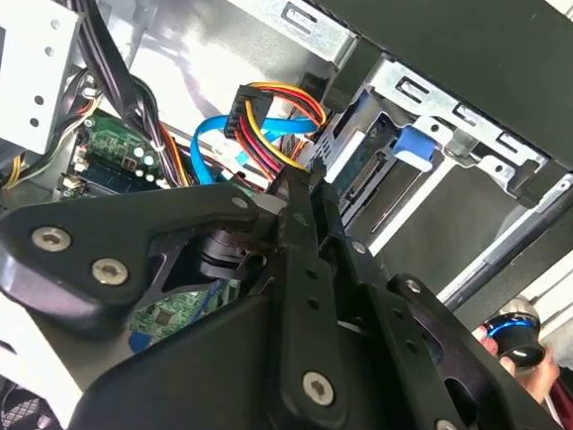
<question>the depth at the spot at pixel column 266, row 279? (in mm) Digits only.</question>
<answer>94</answer>
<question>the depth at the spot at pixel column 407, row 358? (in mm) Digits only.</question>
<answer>80</answer>
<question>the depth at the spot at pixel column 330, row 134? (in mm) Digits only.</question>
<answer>214</answer>
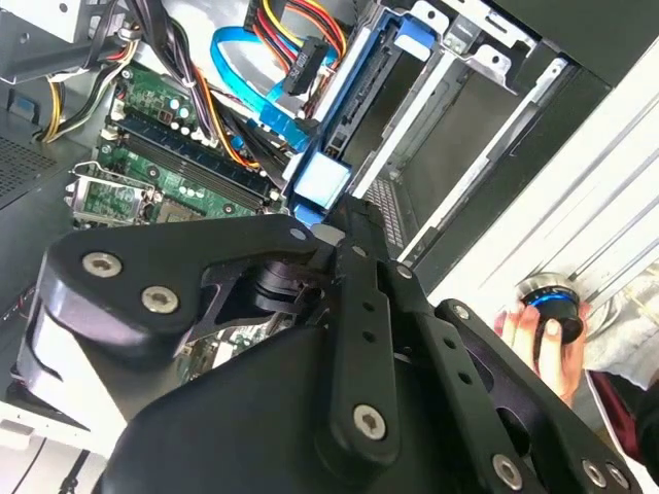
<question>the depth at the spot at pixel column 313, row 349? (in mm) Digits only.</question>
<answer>81</answer>
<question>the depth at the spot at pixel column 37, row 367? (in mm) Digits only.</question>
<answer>71</answer>
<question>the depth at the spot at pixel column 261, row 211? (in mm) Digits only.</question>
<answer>372</answer>
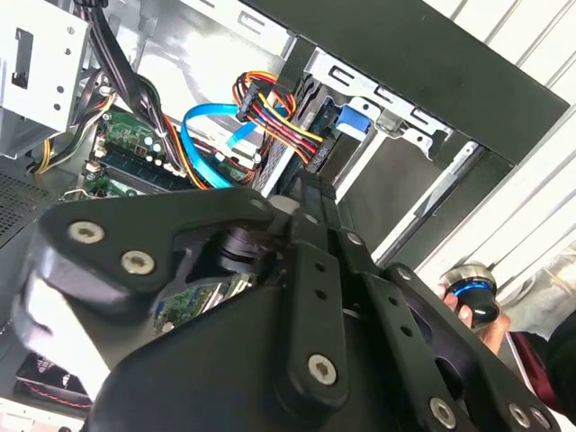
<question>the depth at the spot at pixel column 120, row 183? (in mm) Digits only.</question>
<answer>365</answer>
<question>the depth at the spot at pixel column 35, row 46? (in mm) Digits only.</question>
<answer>168</answer>
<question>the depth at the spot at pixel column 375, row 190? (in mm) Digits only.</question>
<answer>313</answer>
